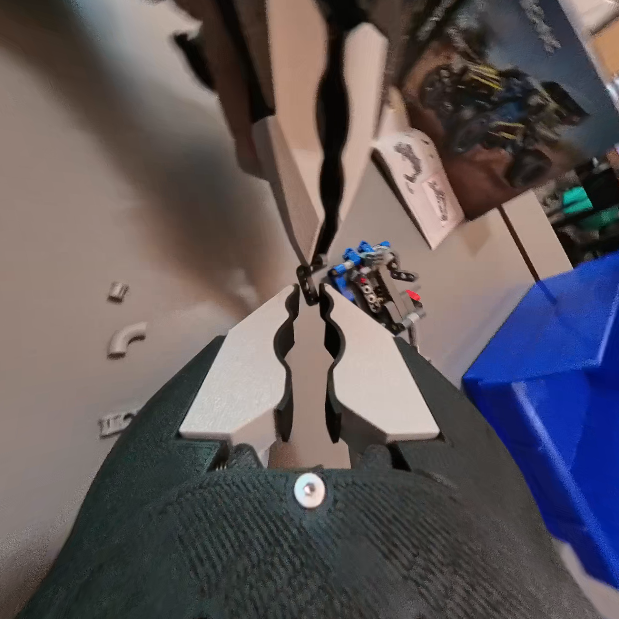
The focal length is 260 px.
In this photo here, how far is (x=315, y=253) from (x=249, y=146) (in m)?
0.058

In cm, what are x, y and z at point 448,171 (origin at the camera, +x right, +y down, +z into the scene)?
(17.6, -17.4, 32.8)

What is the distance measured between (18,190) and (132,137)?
69 mm

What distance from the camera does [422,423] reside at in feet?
0.215

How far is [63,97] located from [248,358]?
19.9 cm

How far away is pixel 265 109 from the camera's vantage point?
9.3 centimetres

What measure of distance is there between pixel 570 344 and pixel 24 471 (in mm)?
346

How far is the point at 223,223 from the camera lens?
0.182 meters

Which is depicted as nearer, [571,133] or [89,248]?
[89,248]

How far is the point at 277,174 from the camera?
0.353ft

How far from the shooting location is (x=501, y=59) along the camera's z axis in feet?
0.815

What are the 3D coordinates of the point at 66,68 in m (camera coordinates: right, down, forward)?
(-0.147, -0.146, 0.157)

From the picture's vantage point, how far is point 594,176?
3.707 ft

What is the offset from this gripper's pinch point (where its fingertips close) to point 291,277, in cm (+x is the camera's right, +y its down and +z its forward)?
(-1.4, -1.0, 4.5)

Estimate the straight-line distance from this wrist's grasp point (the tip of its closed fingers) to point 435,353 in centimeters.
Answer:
17.0

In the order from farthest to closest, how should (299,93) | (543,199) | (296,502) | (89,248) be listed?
(543,199) → (89,248) → (299,93) → (296,502)

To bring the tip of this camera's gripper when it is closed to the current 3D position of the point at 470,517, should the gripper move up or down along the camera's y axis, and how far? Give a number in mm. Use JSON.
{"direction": "down", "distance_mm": 51}

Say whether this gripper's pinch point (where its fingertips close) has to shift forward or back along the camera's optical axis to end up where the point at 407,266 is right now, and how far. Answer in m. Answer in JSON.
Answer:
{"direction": "forward", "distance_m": 0.113}

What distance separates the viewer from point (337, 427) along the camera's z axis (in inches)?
3.04

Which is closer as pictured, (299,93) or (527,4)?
(299,93)

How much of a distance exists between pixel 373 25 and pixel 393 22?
0.049ft

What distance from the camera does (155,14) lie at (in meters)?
0.194

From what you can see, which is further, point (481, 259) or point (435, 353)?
point (481, 259)

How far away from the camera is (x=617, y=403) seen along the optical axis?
357 millimetres

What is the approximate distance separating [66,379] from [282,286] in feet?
0.423

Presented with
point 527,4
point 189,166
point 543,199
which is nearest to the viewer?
point 189,166

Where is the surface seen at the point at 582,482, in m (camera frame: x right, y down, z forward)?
(0.308, 0.195, 0.293)
